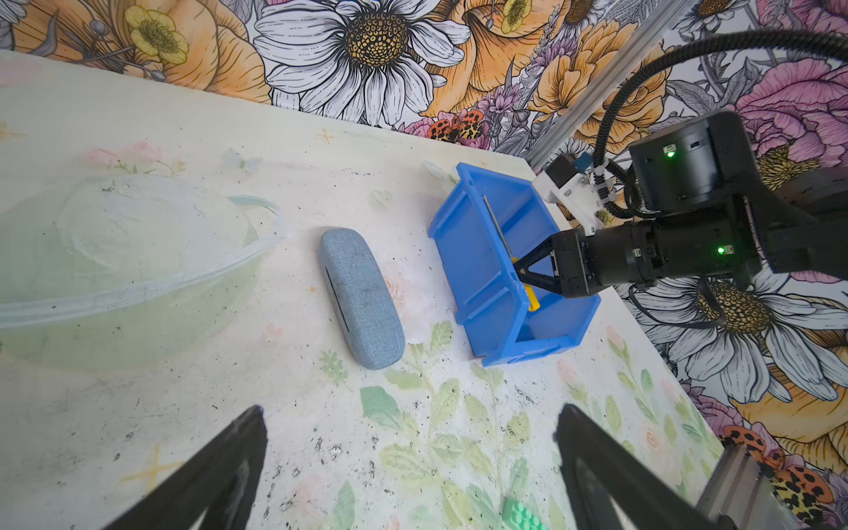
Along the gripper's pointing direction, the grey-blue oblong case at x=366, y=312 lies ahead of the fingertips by nineteen centimetres.
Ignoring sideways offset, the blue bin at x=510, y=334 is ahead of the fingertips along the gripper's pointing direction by nineteen centimetres.
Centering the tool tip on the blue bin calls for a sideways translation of eleven centimetres right.
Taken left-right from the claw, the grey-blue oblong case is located five centimetres left.
